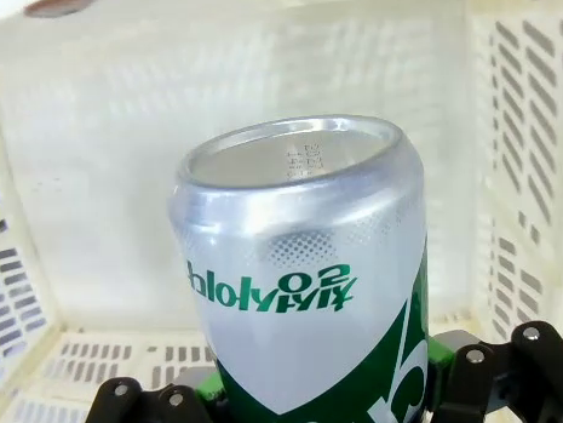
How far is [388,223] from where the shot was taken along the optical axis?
8.3 centimetres

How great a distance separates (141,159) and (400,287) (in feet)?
0.816

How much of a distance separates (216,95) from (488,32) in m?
0.170

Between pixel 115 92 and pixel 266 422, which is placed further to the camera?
pixel 115 92

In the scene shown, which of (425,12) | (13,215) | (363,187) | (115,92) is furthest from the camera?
(13,215)

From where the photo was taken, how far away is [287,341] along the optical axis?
3.49 inches

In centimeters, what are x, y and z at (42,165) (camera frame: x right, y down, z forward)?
(-18.9, -3.6, 31.2)

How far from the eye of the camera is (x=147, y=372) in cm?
31.2

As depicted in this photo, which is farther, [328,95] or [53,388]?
[53,388]

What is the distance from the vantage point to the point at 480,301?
0.288 meters

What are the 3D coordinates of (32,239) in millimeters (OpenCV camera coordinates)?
(-217, 25, 341)

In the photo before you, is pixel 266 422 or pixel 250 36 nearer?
pixel 266 422

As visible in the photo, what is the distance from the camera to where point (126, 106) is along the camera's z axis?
0.932 ft

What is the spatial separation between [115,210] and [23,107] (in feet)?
0.365

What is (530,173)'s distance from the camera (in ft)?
0.586

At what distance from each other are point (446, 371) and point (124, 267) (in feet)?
0.942

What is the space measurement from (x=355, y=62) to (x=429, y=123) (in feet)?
0.197

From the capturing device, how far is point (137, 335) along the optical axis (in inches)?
14.05

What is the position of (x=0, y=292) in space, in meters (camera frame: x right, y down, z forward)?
(-0.228, 0.066, 0.303)

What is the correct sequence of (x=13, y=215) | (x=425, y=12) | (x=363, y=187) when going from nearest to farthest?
1. (x=363, y=187)
2. (x=425, y=12)
3. (x=13, y=215)

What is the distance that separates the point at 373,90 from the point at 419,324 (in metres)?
0.192

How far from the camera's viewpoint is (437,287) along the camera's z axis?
30.6 centimetres

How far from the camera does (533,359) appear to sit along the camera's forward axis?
9.4 centimetres
